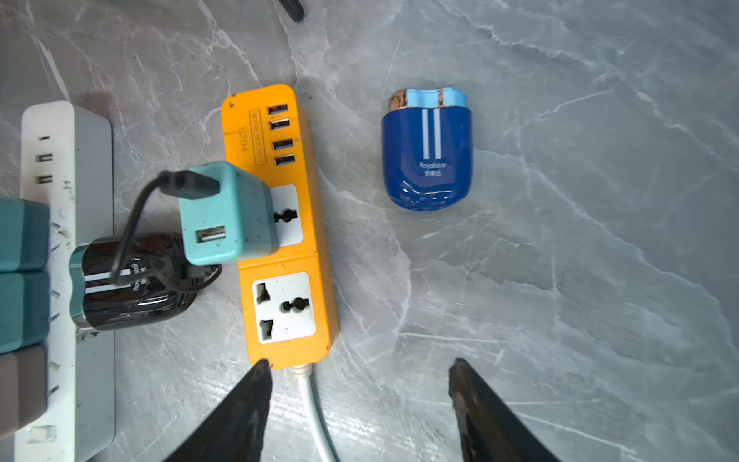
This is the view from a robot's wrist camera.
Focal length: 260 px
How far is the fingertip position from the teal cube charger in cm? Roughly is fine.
8 centimetres.

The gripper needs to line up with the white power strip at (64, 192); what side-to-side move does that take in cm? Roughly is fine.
20 centimetres to the left.

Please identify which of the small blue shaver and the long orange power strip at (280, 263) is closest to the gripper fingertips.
The long orange power strip.

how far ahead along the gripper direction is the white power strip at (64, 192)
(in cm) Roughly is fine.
10 centimetres.

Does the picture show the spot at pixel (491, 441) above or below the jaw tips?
Below.

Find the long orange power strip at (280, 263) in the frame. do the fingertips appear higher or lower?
Lower.

